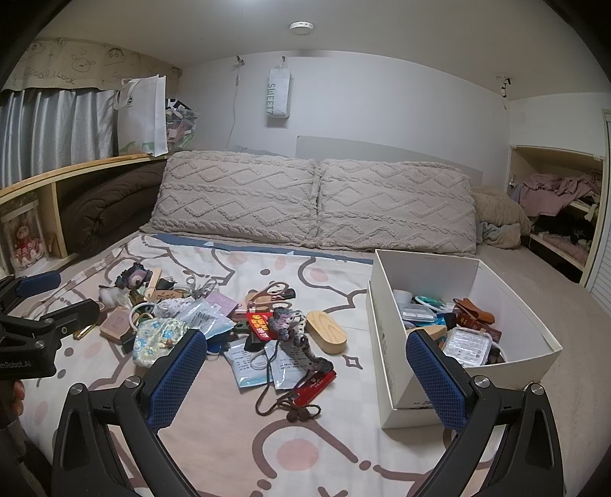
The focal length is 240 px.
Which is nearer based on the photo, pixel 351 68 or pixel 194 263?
pixel 194 263

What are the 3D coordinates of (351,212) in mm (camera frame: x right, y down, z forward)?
(158, -185, 834)

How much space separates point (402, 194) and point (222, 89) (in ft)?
4.044

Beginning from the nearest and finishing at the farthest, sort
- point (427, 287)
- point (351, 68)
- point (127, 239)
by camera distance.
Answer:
point (427, 287) → point (127, 239) → point (351, 68)

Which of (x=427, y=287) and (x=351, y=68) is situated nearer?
(x=427, y=287)

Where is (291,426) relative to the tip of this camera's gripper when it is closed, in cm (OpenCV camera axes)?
(-2.0, 15.5, 10.0)

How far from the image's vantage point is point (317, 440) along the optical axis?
21.3cm

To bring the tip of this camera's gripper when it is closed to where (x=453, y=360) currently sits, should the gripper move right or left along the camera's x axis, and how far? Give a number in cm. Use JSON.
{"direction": "right", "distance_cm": 5.9}

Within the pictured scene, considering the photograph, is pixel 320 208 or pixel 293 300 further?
pixel 320 208

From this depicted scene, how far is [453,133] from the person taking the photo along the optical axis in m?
1.053

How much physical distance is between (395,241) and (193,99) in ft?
4.868

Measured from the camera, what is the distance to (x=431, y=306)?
16.37 inches

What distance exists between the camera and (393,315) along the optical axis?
0.283 m

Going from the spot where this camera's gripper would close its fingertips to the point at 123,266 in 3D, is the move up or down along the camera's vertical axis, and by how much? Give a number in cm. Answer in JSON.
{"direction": "up", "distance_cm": 2.8}

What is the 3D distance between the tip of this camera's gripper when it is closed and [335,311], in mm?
337

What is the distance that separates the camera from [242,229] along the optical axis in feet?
2.602

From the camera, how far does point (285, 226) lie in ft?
2.656

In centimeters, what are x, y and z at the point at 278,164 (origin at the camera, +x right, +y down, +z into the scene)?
(-11.5, -39.1, 86.9)

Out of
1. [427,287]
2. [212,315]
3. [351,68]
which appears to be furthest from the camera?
[351,68]

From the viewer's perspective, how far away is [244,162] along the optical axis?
0.855m

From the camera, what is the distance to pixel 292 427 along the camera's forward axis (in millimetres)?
228

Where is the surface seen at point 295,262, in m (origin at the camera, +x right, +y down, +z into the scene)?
(-0.031, -0.003, 0.596)

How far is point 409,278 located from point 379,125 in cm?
104.6

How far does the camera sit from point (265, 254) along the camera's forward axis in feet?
2.015

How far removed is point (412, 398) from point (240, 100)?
60.29 inches

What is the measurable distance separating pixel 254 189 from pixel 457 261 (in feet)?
2.300

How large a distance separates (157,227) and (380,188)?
0.878 meters
